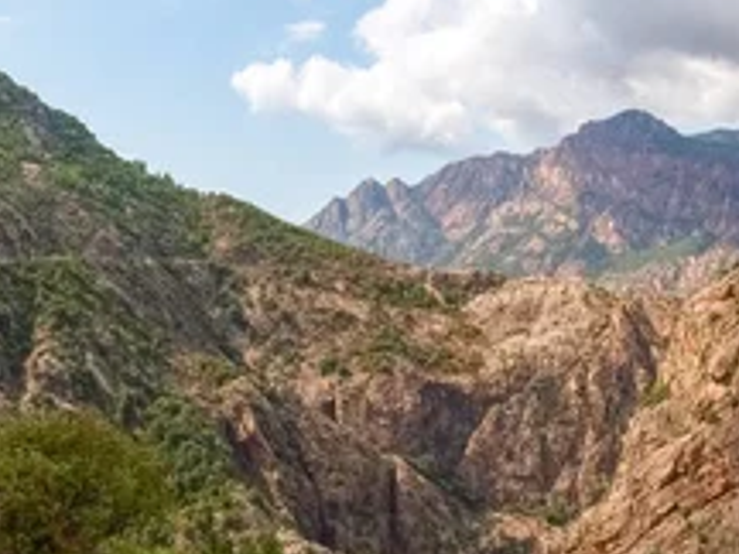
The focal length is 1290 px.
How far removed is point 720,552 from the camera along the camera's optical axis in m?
58.1

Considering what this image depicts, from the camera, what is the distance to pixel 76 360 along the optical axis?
2920 inches

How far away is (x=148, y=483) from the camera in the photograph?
17.2m

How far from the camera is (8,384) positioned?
68.3m

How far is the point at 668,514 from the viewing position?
63.7 metres

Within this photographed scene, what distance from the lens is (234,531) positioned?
51465 mm

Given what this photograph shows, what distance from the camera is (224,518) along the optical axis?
57224 mm

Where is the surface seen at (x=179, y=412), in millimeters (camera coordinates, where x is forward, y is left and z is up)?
(78131, 11694, -8287)

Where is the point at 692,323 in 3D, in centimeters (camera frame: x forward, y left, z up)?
(7714, -1858, -271)

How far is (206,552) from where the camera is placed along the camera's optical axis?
82.8 feet

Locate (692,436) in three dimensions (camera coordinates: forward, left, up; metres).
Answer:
(66.26, -15.98, -7.97)

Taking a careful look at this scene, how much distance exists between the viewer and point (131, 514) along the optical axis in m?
16.8
